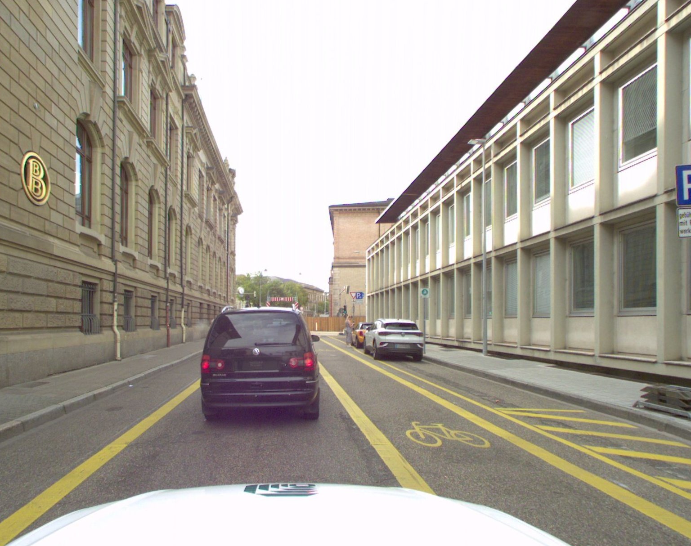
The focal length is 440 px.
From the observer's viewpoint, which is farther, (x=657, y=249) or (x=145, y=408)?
(x=657, y=249)

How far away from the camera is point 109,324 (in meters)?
13.6

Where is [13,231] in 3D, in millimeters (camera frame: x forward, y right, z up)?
(8406, -7099, 904)

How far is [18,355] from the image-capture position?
8287mm

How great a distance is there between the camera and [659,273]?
11032mm

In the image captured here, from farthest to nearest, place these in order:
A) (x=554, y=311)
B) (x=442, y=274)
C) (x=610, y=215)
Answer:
(x=442, y=274)
(x=554, y=311)
(x=610, y=215)

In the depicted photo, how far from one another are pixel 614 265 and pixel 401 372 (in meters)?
6.13

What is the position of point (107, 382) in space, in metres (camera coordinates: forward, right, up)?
(9.38, -5.65, -2.53)

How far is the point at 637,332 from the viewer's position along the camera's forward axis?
1197 cm

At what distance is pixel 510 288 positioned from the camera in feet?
60.1

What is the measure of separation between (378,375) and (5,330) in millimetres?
9154

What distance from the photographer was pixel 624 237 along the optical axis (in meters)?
12.7

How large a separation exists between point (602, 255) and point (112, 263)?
577 inches

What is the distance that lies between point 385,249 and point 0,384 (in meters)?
32.6

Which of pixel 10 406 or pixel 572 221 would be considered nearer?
pixel 10 406

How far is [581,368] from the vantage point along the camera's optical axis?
1356 centimetres

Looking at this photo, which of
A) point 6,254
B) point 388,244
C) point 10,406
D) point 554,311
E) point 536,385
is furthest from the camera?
point 388,244

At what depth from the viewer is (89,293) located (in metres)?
12.8

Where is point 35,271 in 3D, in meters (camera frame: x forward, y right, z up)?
(9.25, -7.28, 0.08)

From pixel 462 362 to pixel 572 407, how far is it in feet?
22.0

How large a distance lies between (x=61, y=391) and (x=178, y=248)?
58.2 ft

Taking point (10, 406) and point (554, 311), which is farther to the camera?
point (554, 311)

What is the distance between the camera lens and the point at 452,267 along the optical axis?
23175 millimetres
